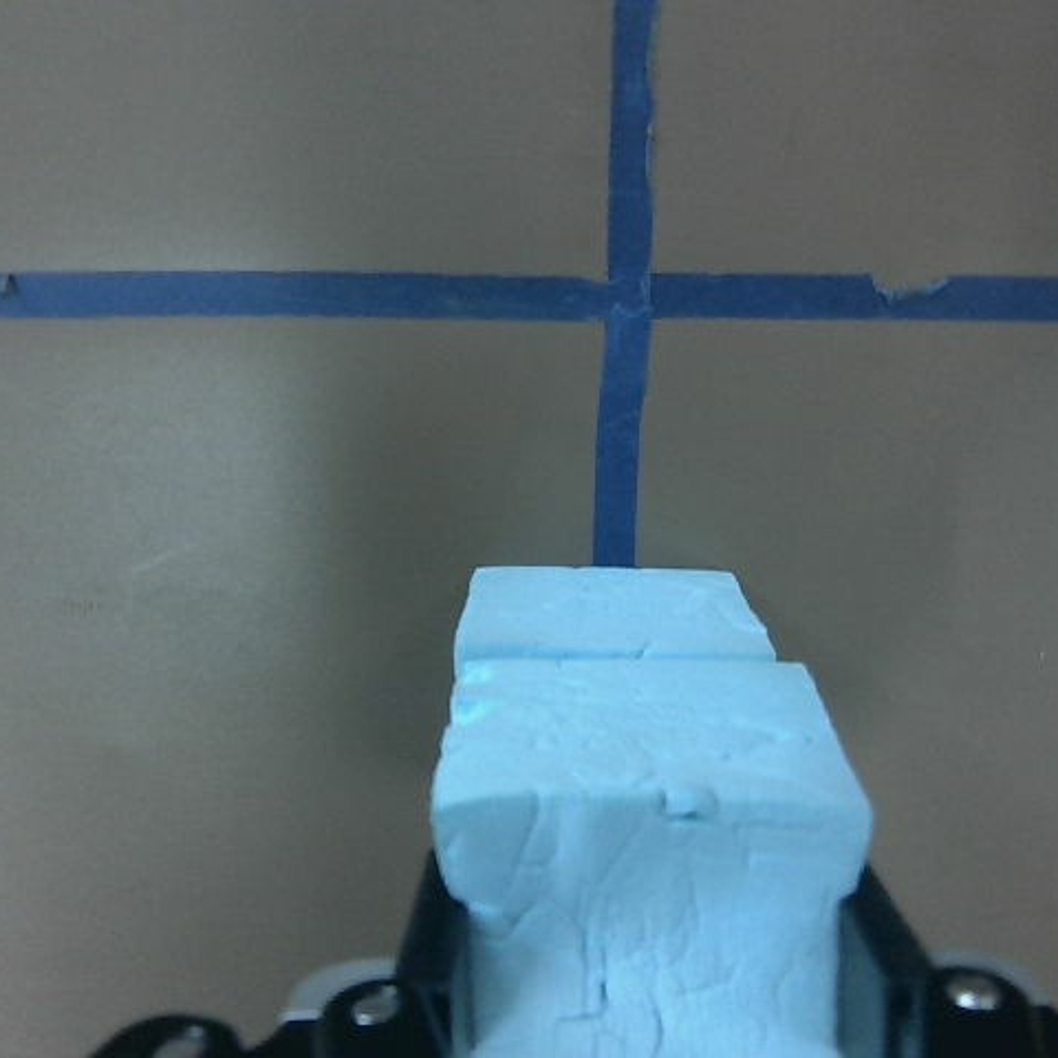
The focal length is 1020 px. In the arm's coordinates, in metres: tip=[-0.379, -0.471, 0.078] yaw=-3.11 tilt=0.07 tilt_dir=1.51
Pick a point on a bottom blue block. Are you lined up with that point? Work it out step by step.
Bottom blue block: pixel (611, 616)
Going straight down, the gripper lands at: (640, 899)
Error right in the image: about -0.002 m
Error up in the image: about 0.030 m
Image right, in the arm's axes = (cos(yaw), sin(yaw)) = (cos(-3.11), sin(-3.11)) = (-1.000, -0.032)
Image up, in the arm's axes = (-sin(yaw), cos(yaw)) = (0.032, -1.000)
Move = error right * image right + error up * image up = -0.002 * (-1.000, -0.032) + 0.030 * (0.032, -1.000) = (0.003, -0.030) m
Goal = tip + move = (-0.379, -0.471) + (0.003, -0.030) = (-0.376, -0.501) m
Length of the move = sqrt(0.003^2 + (-0.030)^2) = 0.030 m
Lined up (within 0.02 m)? 0.030 >= 0.02, so no
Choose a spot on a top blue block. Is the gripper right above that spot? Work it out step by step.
Top blue block: pixel (649, 847)
Going straight down, the gripper lands at: (640, 899)
Error right in the image: about 0.000 m
Error up in the image: about 0.017 m
Image right, in the arm's axes = (cos(yaw), sin(yaw)) = (cos(-3.11), sin(-3.11)) = (-1.000, -0.032)
Image up, in the arm's axes = (-sin(yaw), cos(yaw)) = (0.032, -1.000)
Move = error right * image right + error up * image up = 0.000 * (-1.000, -0.032) + 0.017 * (0.032, -1.000) = (0.001, -0.017) m
Goal = tip + move = (-0.379, -0.471) + (0.001, -0.017) = (-0.378, -0.488) m
Length of the move = sqrt(0.001^2 + (-0.017)^2) = 0.017 m
Lined up (within 0.02 m)? 0.017 < 0.02, so yes
